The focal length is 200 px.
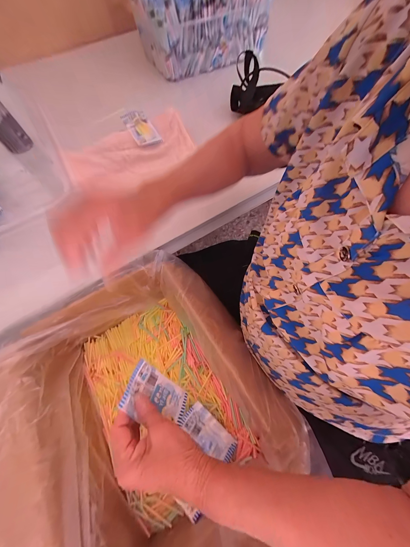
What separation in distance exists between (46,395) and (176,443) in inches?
8.91

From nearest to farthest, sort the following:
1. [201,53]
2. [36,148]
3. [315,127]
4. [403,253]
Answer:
[403,253]
[315,127]
[36,148]
[201,53]

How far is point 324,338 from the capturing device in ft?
0.692

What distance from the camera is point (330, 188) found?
0.201m

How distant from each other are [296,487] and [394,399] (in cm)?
12.4

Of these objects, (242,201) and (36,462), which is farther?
(242,201)

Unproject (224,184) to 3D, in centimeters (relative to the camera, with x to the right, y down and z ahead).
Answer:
(3.5, -15.7, 34.7)

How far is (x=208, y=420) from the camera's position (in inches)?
15.28

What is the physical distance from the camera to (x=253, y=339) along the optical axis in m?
0.316

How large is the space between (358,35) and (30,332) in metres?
0.531

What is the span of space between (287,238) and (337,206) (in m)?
0.066

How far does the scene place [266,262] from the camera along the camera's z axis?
0.299 m

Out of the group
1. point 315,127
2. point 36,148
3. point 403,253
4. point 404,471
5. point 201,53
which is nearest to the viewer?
point 403,253

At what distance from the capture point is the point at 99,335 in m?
0.471

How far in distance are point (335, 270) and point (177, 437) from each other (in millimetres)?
252

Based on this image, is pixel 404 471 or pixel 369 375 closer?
pixel 369 375

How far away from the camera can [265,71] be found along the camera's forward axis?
0.493m

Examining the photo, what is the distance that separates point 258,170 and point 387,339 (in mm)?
308

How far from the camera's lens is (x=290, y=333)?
0.827 feet

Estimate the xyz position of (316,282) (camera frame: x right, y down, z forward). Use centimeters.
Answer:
(12.3, 1.0, 21.7)

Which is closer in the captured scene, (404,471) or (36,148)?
(404,471)

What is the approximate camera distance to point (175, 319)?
47.1 centimetres

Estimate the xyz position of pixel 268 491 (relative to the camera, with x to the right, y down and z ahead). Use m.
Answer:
(0.061, 0.208, 0.188)
